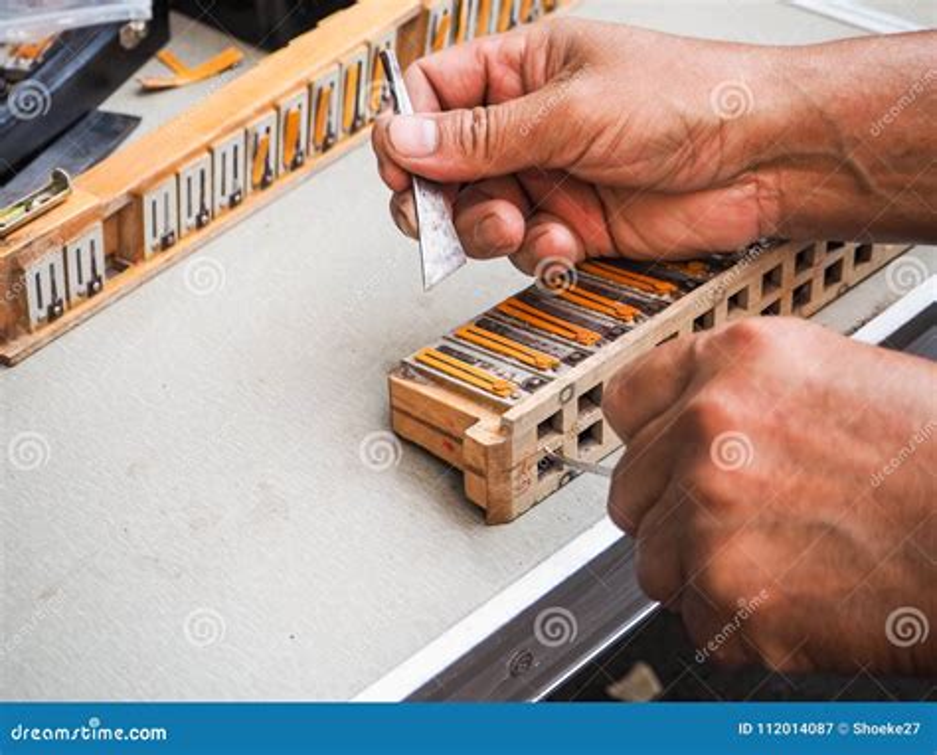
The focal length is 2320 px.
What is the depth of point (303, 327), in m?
0.847
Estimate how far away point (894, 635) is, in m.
0.662
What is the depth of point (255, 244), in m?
0.884
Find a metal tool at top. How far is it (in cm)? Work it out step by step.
Location: (427, 200)
Endpoints: (388, 50), (445, 277)
Span in pixels = √((445 - 388)² + (277 - 50)²) = 234 px
True span ≈ 8.2 cm
Depth = focal length × true span / span in pixels = 2320 × 8.2 / 234 = 81.3 cm
